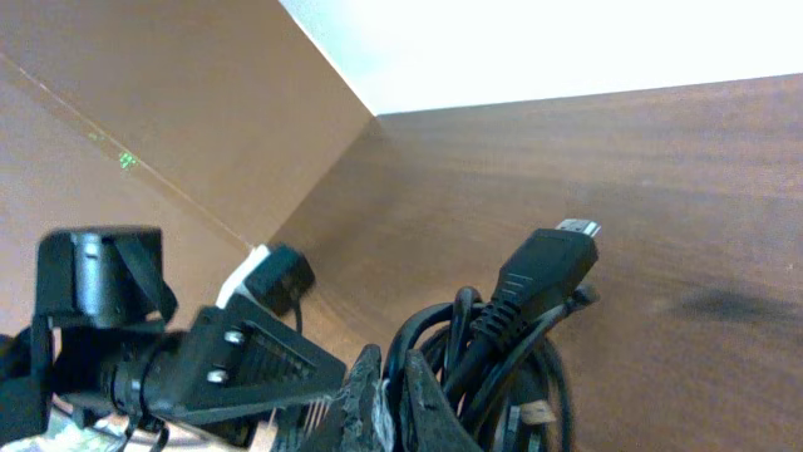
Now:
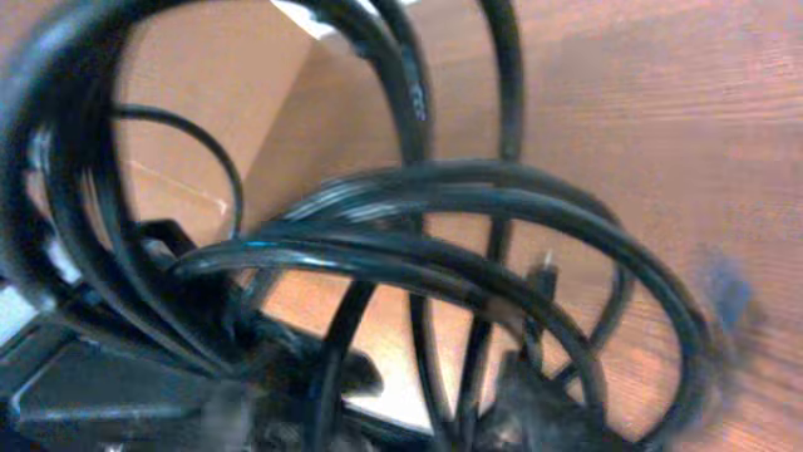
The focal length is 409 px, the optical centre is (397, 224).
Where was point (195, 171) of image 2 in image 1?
[236, 213]
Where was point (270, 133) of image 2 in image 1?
[312, 192]
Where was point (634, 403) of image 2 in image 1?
out of view
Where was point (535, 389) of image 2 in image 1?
on the gripper
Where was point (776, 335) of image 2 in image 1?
out of view
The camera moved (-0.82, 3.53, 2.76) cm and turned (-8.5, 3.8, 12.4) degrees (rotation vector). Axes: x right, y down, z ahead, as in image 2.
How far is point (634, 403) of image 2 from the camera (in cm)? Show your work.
In image 1: out of view, so can't triangulate
Depth by eye: about 24.2 cm
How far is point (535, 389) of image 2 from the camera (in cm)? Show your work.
In image 1: it moves with the camera, so can't triangulate
Depth by eye: about 7.0 cm
